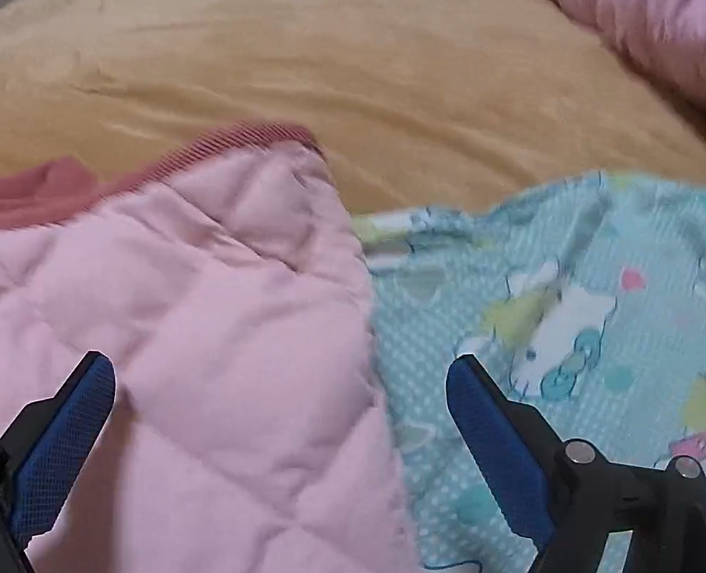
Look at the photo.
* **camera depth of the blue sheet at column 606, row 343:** 22.2 centimeters
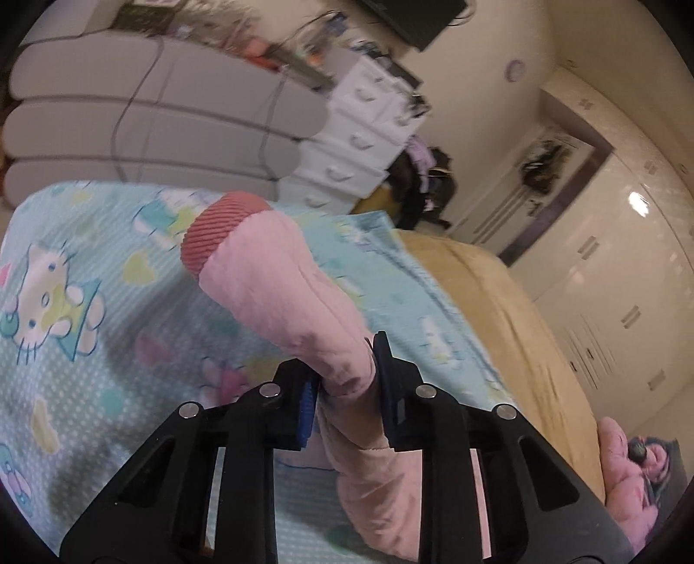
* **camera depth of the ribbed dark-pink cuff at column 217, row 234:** 7.1 centimeters
